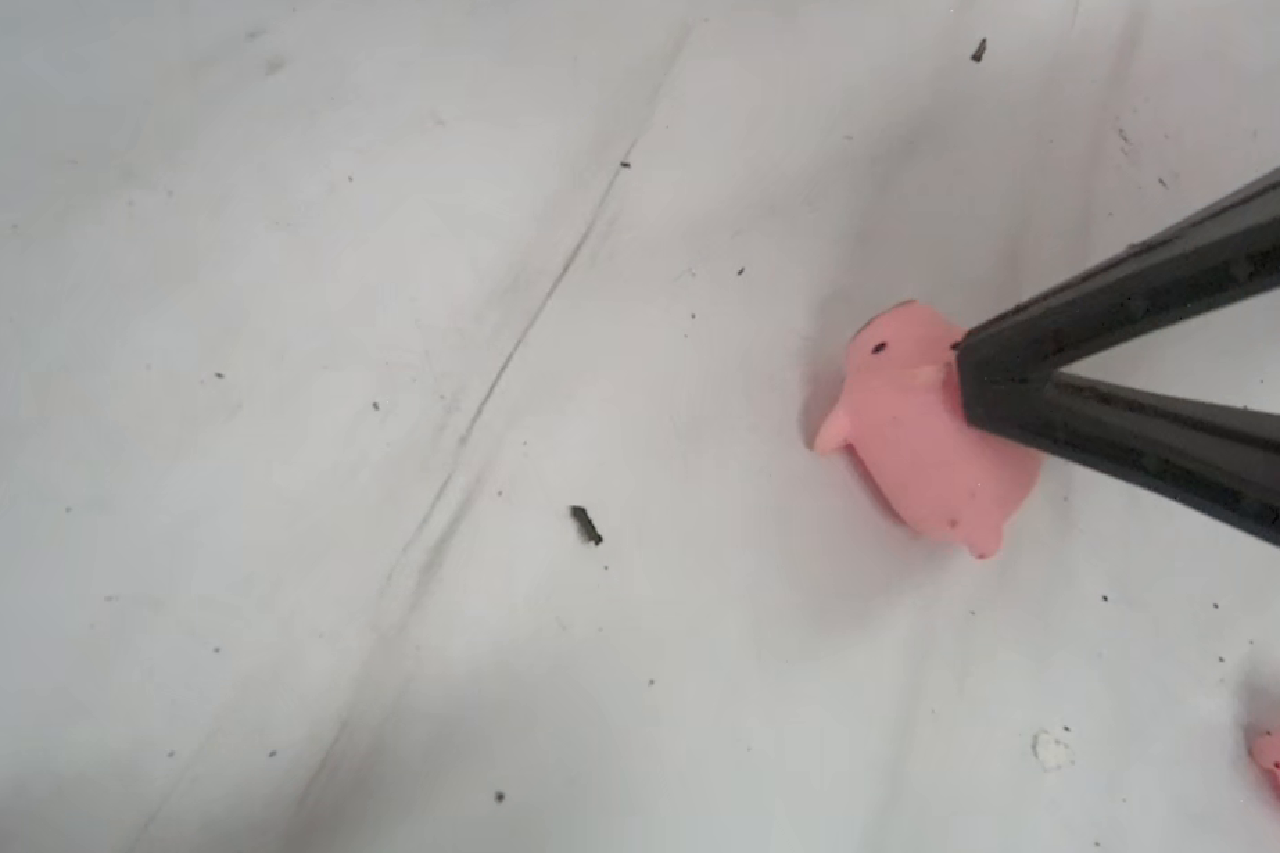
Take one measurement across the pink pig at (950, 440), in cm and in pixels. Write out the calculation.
Actual size ≈ 4.4 cm
Endpoints: (846, 355), (1023, 500)
Size in pixels = √((1023 − 846)² + (500 − 355)²) = 229 px
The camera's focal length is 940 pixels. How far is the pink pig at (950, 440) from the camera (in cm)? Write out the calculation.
Distance from the camera = focal length × actual size / size in pixels = 940 × 4.4 / 229 = 18.1 cm
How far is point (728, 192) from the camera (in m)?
0.219
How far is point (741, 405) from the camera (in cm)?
19.4
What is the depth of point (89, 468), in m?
0.139
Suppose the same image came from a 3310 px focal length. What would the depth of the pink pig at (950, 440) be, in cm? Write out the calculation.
Distance from the camera = focal length × actual size / size in pixels = 3310 × 4.4 / 229 = 63.6 cm
